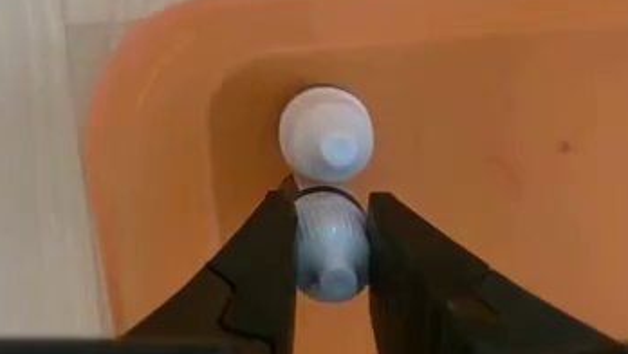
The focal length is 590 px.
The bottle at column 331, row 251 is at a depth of 0.096 m.
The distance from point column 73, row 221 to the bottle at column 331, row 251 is 0.076 m.
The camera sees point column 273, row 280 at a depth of 0.074 m.
